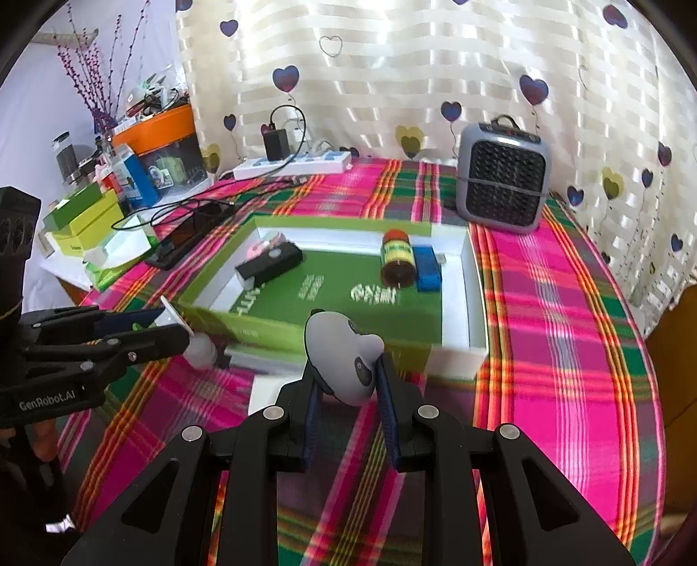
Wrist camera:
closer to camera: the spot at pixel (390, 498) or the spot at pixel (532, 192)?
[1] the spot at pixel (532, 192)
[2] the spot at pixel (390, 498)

[2] the spot at pixel (390, 498)

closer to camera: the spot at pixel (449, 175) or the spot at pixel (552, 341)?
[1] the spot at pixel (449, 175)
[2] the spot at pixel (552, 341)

[2] the spot at pixel (552, 341)

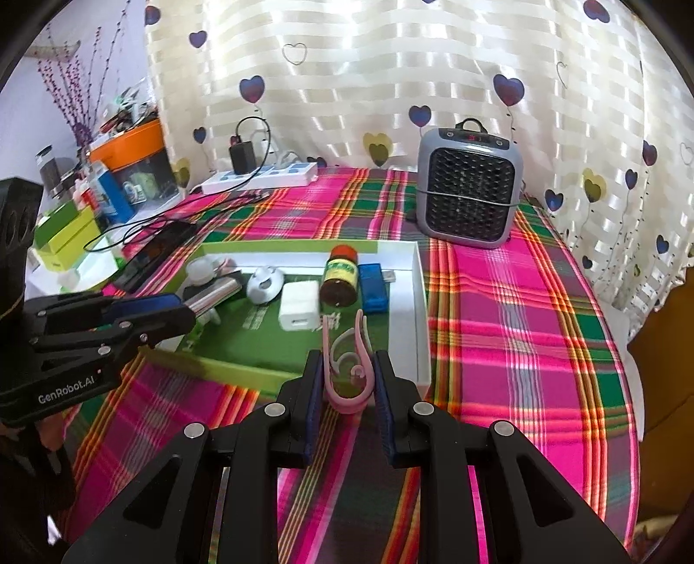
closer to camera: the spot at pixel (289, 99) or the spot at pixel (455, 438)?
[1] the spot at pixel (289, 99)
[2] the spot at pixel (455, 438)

[2] the spot at pixel (455, 438)

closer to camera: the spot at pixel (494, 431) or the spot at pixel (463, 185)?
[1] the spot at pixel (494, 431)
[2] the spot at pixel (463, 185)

[1] the spot at pixel (494, 431)

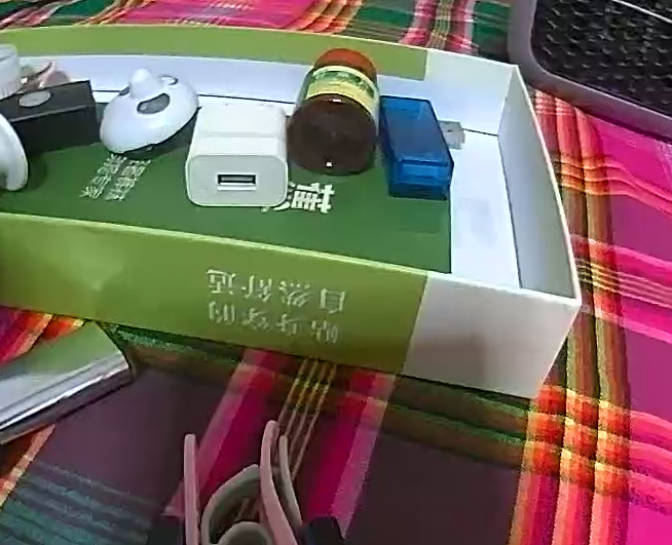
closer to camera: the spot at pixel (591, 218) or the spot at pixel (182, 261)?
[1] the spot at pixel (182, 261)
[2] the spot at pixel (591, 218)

[1] the spot at pixel (182, 261)

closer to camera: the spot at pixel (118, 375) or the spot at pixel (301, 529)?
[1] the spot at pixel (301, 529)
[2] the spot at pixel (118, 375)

[1] the spot at pixel (301, 529)

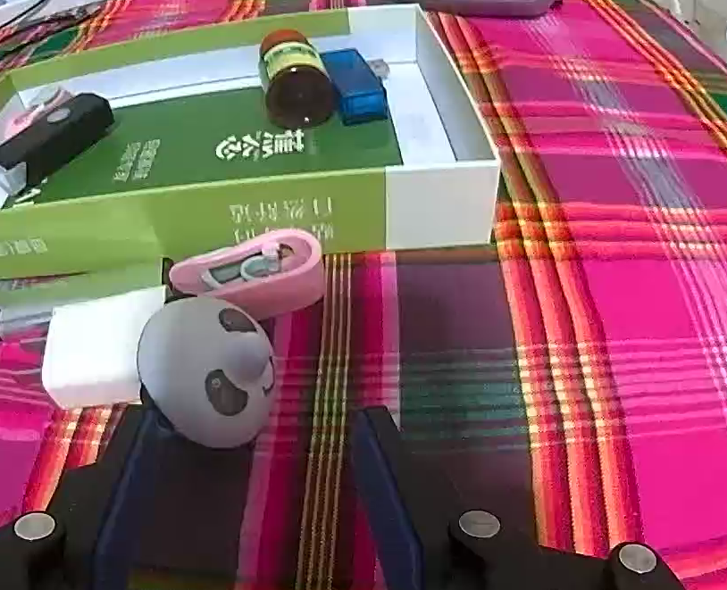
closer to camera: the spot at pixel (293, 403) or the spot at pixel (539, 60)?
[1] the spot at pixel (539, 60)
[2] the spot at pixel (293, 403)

[2] the spot at pixel (293, 403)

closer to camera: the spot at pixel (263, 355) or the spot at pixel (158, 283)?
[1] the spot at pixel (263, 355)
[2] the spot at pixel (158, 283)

[1] the spot at pixel (263, 355)

